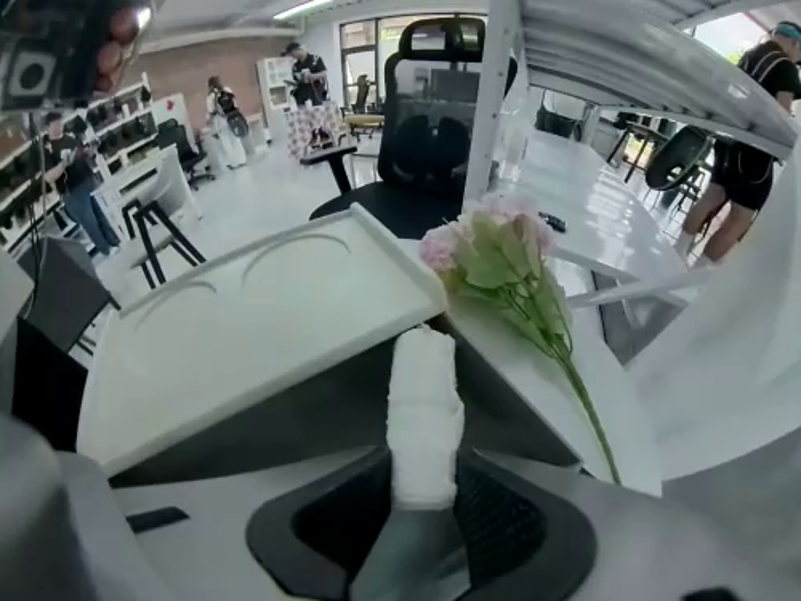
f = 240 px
The true width of the small white knobbly stick is 1.4 in.
